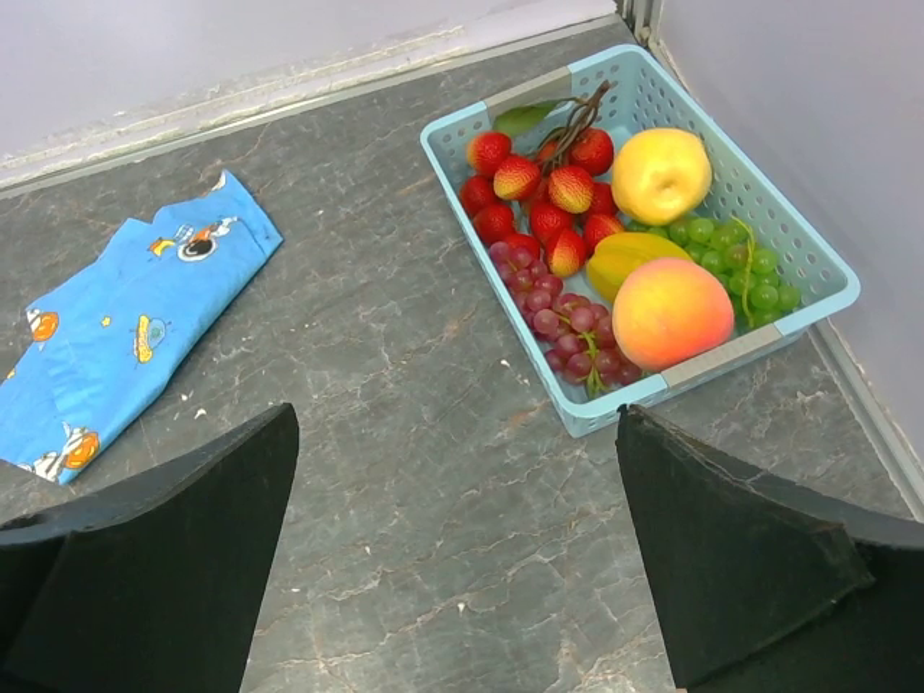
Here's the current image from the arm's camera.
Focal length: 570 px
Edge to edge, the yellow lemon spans seven centimetres.
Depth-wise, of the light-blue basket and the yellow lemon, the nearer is the light-blue basket.
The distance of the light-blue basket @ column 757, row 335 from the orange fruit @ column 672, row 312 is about six centimetres.
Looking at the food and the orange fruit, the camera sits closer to the orange fruit.
